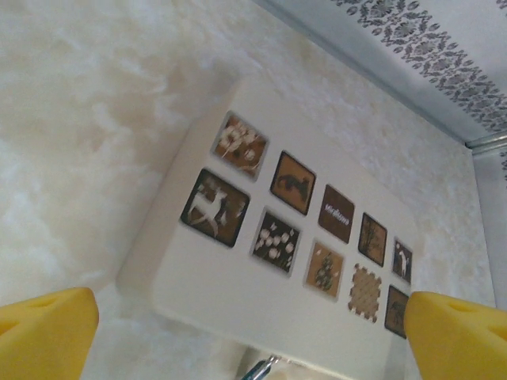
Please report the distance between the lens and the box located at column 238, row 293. 18.9 centimetres
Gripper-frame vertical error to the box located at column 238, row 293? down 6.6 centimetres
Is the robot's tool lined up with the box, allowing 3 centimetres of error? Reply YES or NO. NO
